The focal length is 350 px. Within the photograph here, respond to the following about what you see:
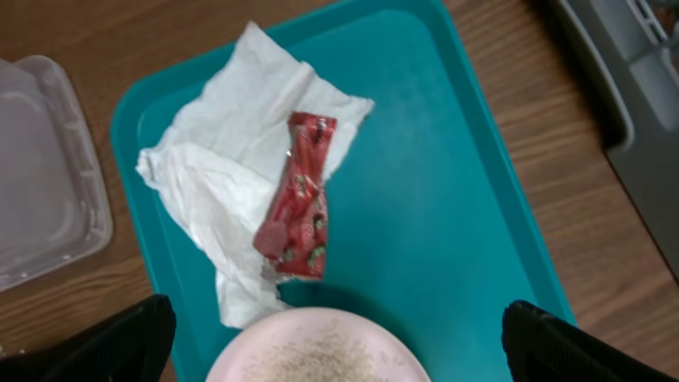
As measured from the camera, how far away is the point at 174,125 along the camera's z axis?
0.293 meters

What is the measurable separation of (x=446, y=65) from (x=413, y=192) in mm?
109

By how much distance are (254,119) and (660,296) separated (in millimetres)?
347

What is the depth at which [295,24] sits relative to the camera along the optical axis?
0.286m

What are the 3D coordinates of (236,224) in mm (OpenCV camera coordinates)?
(-81, 25, 268)

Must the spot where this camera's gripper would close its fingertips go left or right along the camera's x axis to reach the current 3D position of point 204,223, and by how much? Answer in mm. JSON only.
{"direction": "left", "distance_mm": 99}

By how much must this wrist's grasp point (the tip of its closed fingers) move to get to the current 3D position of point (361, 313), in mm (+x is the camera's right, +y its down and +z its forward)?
(18, 64, 182)

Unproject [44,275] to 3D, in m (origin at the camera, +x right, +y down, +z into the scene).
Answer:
(-0.265, 0.075, 0.305)

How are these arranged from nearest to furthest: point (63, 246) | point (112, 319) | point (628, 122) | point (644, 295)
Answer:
point (112, 319)
point (628, 122)
point (644, 295)
point (63, 246)

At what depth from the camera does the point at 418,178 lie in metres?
0.281

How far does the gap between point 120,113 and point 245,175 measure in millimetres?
126

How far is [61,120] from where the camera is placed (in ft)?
1.008

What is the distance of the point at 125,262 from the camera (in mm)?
299

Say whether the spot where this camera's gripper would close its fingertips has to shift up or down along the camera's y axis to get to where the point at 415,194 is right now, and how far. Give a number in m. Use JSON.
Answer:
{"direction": "up", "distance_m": 0.031}

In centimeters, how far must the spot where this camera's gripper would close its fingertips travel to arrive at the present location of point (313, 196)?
16.0

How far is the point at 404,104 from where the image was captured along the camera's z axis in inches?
11.29

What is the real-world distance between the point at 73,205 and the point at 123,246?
0.181 ft

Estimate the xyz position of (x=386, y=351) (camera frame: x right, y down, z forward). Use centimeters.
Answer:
(3.6, 12.5, 26.9)

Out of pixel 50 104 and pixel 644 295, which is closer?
pixel 644 295

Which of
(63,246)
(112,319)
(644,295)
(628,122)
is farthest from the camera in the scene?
(63,246)

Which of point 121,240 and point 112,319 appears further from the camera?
point 121,240

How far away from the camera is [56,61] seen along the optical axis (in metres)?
0.322

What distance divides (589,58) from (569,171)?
8.4 cm

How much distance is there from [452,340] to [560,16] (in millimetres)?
262

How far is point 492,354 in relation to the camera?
266 millimetres

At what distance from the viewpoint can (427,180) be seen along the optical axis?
281 mm

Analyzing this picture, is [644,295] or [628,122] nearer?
[628,122]
